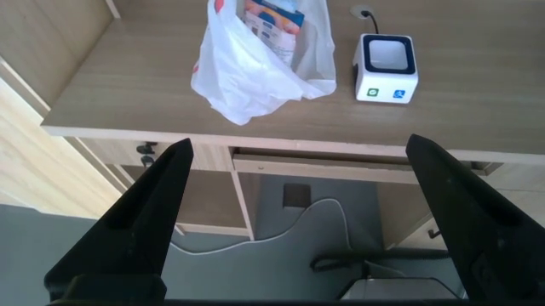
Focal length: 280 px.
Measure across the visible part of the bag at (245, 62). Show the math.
Physical size: about 23.6 cm
Opposite edges: (197, 62), (334, 62)
Apparent size = 334 - 197 = 137 px
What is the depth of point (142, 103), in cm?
51.1
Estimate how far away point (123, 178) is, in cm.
78.8
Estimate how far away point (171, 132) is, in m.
0.473
